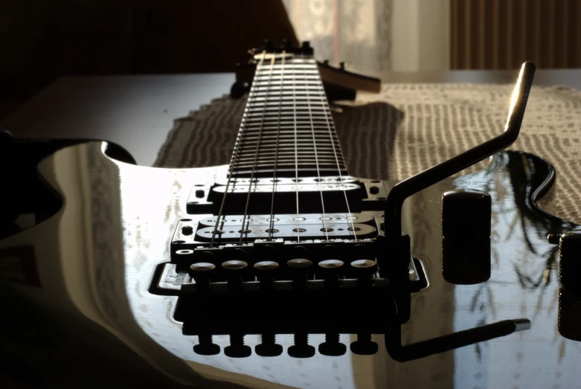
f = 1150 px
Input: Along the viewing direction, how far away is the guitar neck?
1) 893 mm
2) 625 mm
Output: 2)
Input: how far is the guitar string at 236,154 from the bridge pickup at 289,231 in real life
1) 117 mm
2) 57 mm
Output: 1)
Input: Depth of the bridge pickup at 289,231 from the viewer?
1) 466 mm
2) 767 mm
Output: 1)
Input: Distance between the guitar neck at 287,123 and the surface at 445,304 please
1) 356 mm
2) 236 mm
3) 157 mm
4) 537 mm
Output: 2)
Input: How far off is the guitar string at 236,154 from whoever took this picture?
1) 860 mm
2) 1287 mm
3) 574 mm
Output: 3)
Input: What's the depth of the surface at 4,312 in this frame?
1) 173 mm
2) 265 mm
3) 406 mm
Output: 3)
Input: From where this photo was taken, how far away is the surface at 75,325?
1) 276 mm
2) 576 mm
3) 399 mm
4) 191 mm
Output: 3)
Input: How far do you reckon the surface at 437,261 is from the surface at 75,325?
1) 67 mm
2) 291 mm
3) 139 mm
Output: 3)
